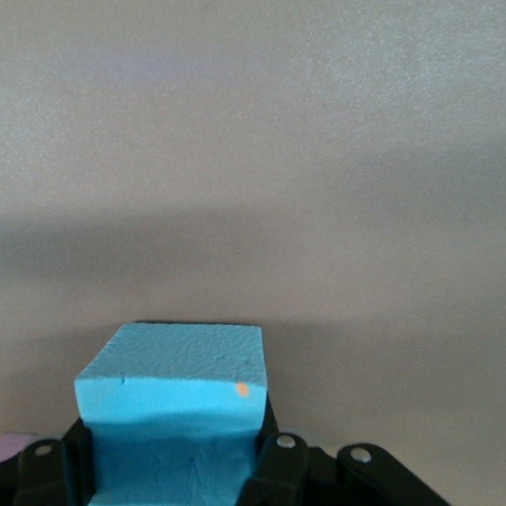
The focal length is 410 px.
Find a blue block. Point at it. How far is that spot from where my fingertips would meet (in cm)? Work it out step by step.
Where the fingertips would meet: at (182, 403), depth ≈ 16.4 cm
Blue block: at (172, 395), depth ≈ 11.4 cm
Ahead = object depth - fingertip depth = 11.4 - 16.4 = -5.0 cm
Right of the fingertips ≈ 0.1 cm
Down from the fingertips ≈ -2.0 cm
Distance = √(ahead² + right² + down²) = √((-5.0)² + 0.1² + (-2.0)²) = 5.4 cm
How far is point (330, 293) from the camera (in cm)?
16.9
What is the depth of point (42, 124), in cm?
16.3
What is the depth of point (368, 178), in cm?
15.7
